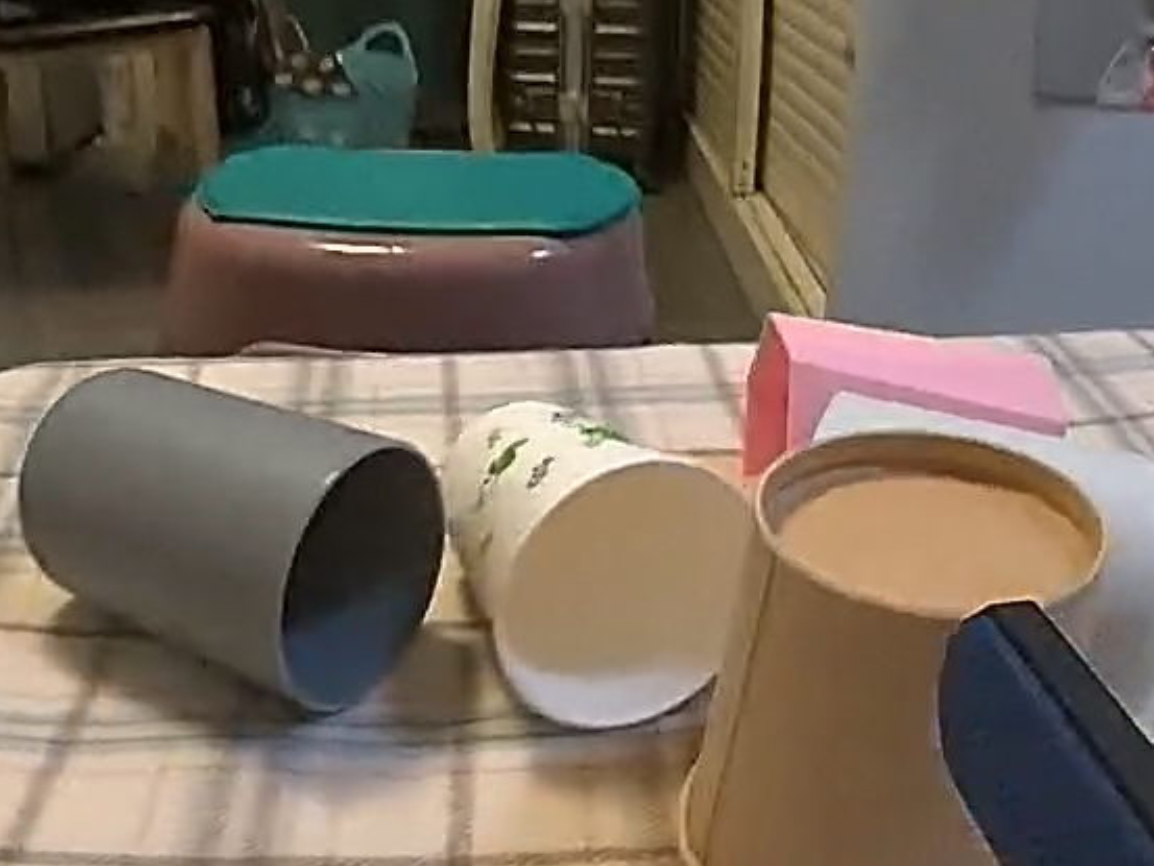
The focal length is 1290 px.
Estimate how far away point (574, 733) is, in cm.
30.2
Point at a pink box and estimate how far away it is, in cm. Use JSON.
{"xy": [800, 364], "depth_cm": 36.4}
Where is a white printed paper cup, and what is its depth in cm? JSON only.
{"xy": [604, 551], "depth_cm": 29.6}
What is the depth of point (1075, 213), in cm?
127.8
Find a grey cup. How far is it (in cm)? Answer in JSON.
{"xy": [278, 543], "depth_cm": 28.9}
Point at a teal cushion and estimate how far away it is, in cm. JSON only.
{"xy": [278, 184], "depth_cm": 92.1}
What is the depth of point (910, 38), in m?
1.229
